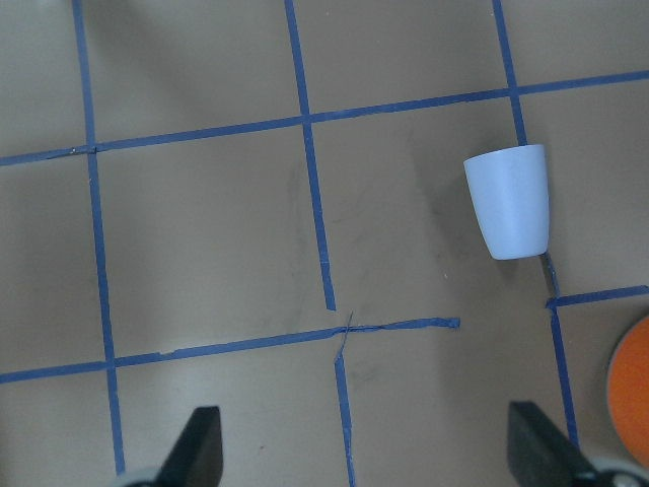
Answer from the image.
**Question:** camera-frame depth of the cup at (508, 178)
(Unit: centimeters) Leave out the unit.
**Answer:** 45.3

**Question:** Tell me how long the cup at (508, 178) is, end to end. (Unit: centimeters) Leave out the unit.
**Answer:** 10.7

